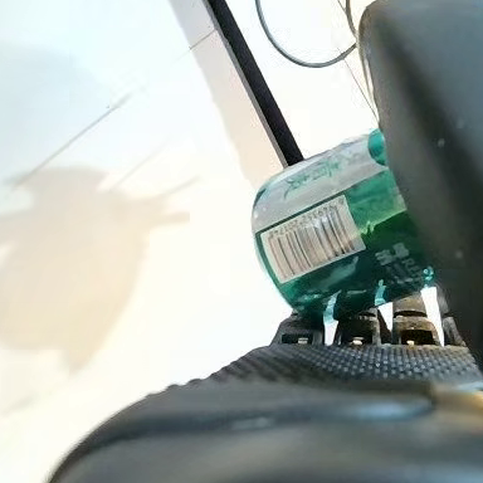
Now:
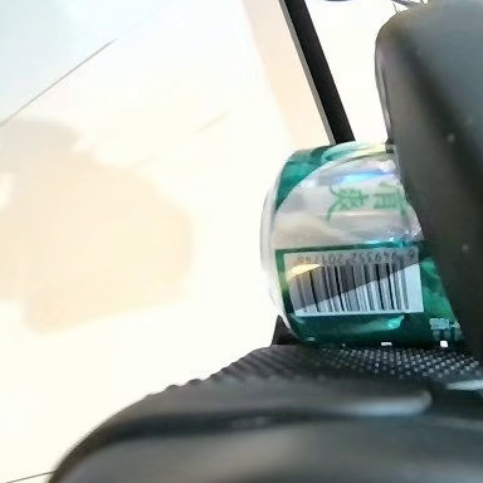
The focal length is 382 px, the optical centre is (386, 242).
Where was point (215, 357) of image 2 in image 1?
hidden
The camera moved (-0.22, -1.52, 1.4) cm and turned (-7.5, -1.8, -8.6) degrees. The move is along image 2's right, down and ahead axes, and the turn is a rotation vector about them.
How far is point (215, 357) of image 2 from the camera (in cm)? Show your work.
Match in image 1: hidden, so can't triangulate
Depth ~ 34.9 cm
